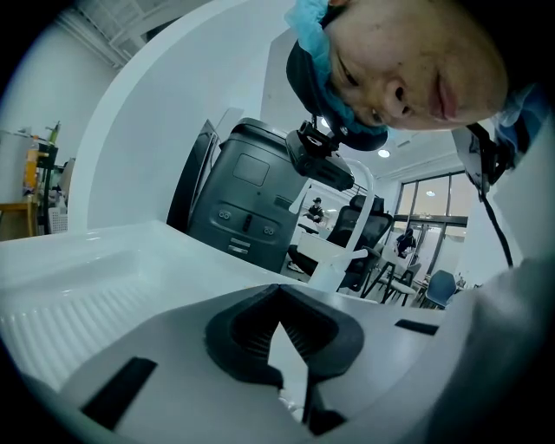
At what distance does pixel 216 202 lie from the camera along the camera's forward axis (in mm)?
578

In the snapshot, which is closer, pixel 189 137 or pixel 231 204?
pixel 189 137

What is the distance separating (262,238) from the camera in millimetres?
640

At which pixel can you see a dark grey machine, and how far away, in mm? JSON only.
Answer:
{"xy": [252, 209], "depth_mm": 609}

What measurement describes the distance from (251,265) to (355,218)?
1.129 meters

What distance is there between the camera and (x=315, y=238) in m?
0.785

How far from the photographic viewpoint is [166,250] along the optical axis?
23.4 cm

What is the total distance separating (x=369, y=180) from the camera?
223 mm

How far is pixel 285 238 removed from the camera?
0.695 m

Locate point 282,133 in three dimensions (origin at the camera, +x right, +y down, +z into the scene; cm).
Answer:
(2.3, -40.3, 53.6)

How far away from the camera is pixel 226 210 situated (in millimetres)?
586

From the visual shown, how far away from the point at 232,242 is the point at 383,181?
725.0 centimetres

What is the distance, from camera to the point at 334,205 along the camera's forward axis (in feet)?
18.075

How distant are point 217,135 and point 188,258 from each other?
35.77 inches

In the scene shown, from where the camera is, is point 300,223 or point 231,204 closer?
point 231,204

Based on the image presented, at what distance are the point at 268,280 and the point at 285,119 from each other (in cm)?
637.0

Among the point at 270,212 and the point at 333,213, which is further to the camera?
the point at 333,213

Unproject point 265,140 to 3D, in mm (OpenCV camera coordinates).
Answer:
(-55, -392, 575)
